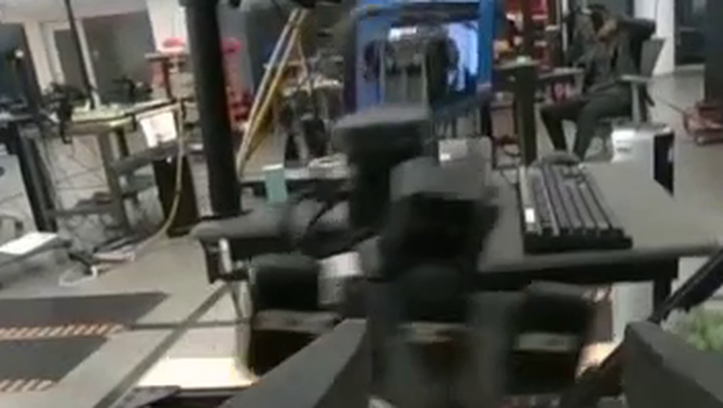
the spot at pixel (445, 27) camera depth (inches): 44.3
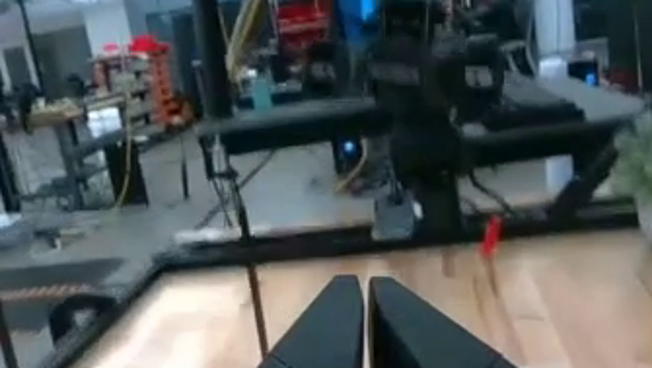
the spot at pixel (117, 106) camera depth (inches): 158.6
